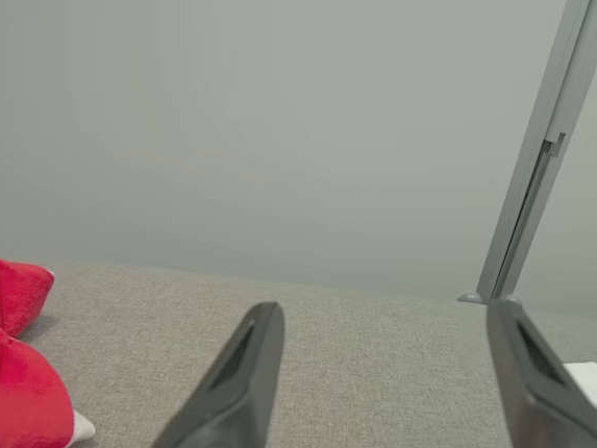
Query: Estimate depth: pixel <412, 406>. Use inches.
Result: 11.8 inches
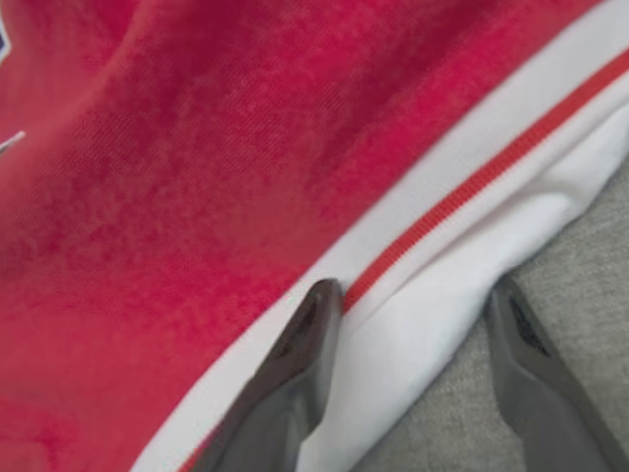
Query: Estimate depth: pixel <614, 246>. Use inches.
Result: 3.4 inches
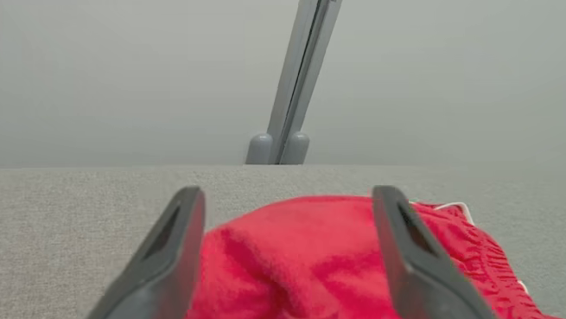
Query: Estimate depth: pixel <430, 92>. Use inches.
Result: 30.3 inches
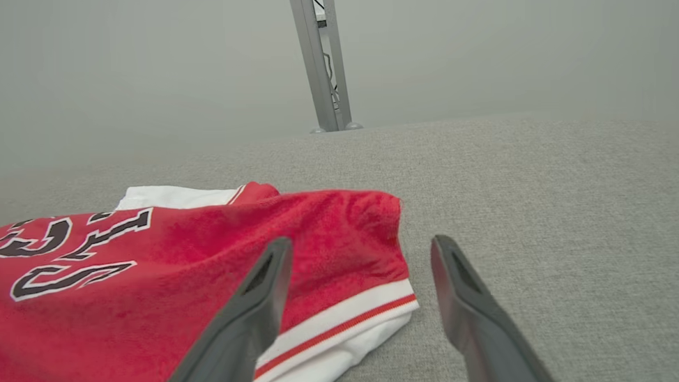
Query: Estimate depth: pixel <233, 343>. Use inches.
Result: 2.8 inches
